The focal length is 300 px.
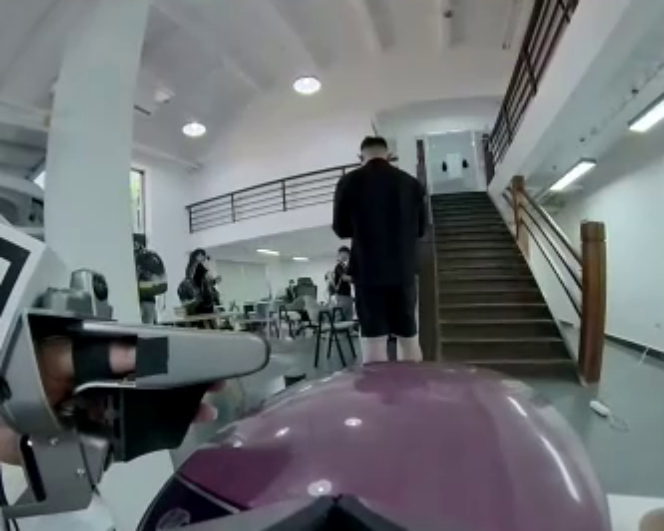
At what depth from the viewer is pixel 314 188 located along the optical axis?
7.06 metres

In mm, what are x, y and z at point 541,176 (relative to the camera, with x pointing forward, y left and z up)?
(4190, -3149, 1527)

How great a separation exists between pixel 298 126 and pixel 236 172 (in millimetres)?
1843

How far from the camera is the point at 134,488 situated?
83.8cm

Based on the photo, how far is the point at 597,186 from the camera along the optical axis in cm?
351.3

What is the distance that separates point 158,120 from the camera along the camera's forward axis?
246.15 inches

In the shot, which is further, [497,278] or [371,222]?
[497,278]

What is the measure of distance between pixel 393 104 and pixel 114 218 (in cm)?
687.6

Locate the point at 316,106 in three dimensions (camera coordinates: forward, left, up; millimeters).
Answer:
(7039, 378, 3715)

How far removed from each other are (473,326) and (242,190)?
634.6cm

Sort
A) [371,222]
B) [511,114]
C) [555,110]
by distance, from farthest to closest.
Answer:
1. [511,114]
2. [555,110]
3. [371,222]

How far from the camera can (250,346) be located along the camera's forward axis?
0.17 m

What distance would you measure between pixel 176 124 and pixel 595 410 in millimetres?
8582

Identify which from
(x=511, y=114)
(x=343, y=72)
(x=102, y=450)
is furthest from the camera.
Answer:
(x=343, y=72)

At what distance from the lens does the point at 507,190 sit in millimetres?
4472

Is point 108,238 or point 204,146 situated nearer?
point 108,238

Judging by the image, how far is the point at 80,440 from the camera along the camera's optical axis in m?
0.12

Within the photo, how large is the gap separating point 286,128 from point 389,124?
2373mm

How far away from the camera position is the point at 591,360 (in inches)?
71.96

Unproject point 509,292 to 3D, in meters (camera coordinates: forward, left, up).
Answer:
(3.071, -1.965, -0.218)

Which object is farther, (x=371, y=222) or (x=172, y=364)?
(x=371, y=222)

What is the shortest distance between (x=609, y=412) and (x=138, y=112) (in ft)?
27.16

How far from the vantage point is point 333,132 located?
6991 mm
